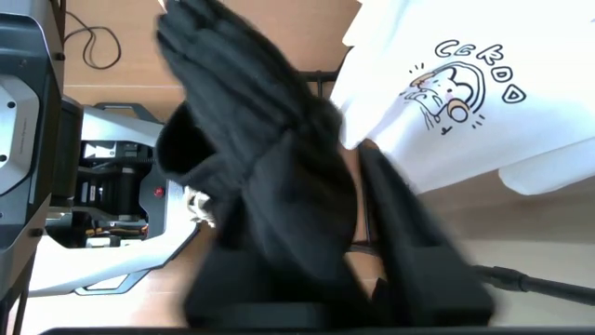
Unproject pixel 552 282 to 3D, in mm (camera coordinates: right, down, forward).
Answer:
(326, 148, 380)

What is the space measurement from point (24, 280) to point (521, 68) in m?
0.712

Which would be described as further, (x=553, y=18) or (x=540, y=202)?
(x=540, y=202)

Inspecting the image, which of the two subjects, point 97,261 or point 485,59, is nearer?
point 485,59

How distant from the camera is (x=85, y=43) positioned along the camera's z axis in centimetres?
119.1

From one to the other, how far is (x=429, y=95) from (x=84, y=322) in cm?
127.3

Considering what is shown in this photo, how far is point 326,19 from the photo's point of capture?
1389mm

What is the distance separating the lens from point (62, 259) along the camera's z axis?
0.812 m

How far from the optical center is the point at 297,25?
1354mm

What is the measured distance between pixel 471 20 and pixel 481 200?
66.2 centimetres

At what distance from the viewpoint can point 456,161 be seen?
694mm

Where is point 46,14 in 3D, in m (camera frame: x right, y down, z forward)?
(-0.303, -0.184, 0.359)

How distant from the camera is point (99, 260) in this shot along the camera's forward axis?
0.830m

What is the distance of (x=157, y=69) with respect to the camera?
122.6cm

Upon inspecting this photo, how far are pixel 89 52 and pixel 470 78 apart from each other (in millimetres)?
1349

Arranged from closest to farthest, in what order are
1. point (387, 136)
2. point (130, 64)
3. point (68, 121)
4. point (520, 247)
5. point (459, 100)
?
point (68, 121) < point (459, 100) < point (520, 247) < point (387, 136) < point (130, 64)

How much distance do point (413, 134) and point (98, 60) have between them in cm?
122.2

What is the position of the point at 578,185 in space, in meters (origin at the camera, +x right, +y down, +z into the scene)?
(0.593, 0.041, 0.628)

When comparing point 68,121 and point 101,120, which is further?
point 101,120

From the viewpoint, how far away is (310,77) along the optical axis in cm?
131.3

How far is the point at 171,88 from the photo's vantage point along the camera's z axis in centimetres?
122.2

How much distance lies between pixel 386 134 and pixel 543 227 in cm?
42.6

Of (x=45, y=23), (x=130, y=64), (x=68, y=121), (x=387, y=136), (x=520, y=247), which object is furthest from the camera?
(x=130, y=64)
